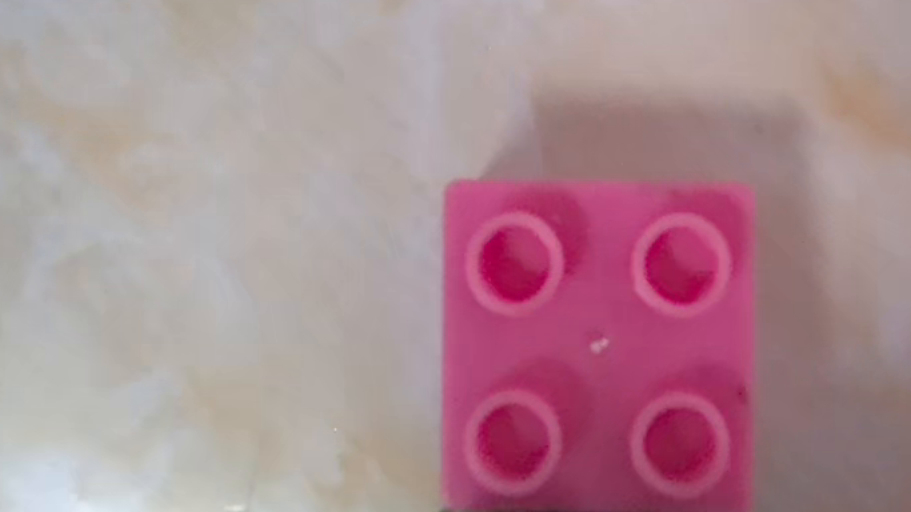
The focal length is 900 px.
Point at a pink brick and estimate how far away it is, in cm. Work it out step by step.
Pixel: (595, 278)
Endpoints: (445, 346), (753, 350)
Size in the image = √((753 − 445)² + (350 − 346)²) = 308 px
Real size ≈ 3.1 cm
Distance = focal length × real size / size in the image = 900 × 3.1 / 308 = 9.1 cm
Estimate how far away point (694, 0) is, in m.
0.110
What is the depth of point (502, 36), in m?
0.110
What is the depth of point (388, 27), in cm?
11.1
